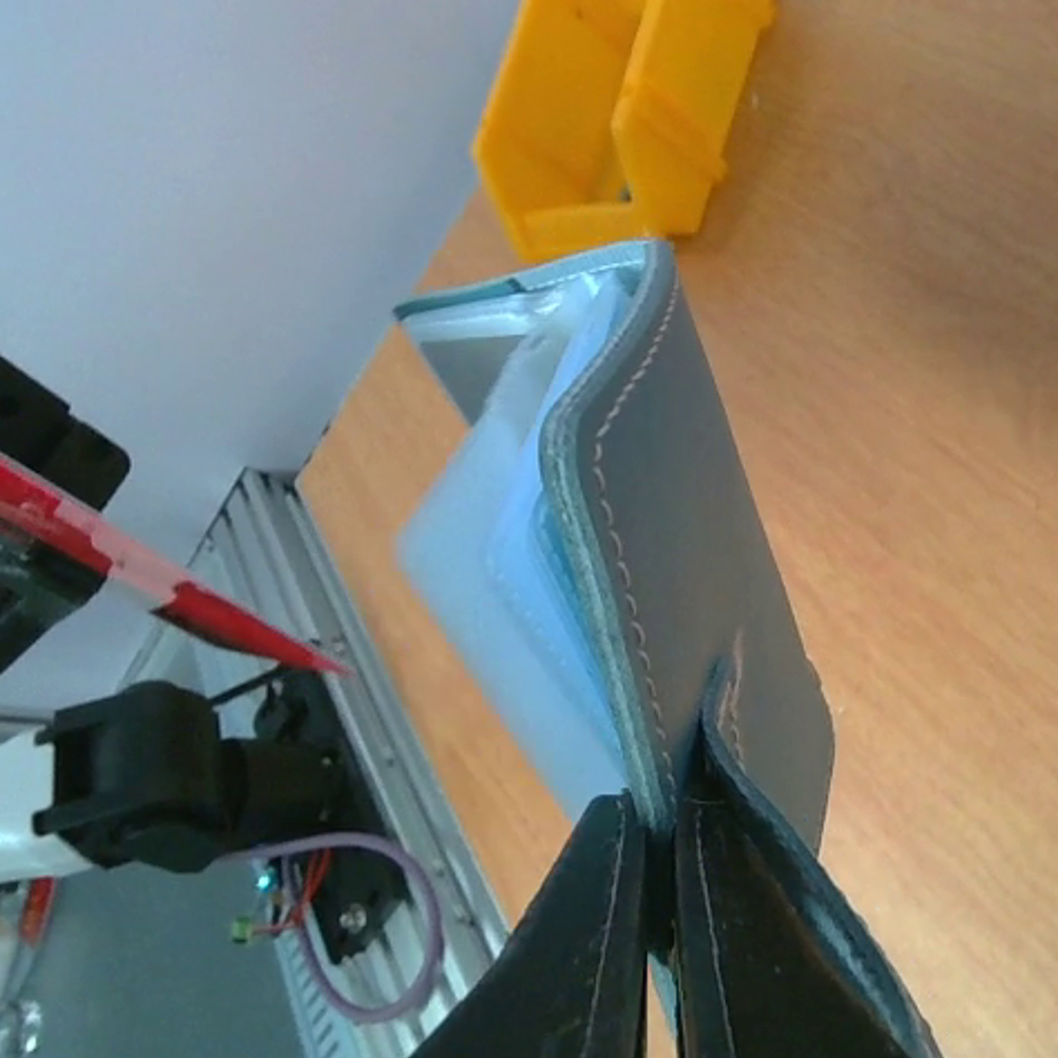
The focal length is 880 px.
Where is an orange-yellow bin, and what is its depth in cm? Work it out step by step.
Pixel: (594, 117)
Edges: (478, 130), (728, 130)
Apparent size = 728 - 478 = 250 px
Physical size ≈ 13.5 cm
Depth = focal length * physical size / apparent size = 880 * 13.5 / 250 = 47.5 cm
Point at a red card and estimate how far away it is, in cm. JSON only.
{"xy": [7, 501], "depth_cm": 17.4}
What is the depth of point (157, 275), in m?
0.61
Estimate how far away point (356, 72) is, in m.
0.59
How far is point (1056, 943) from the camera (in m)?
0.28
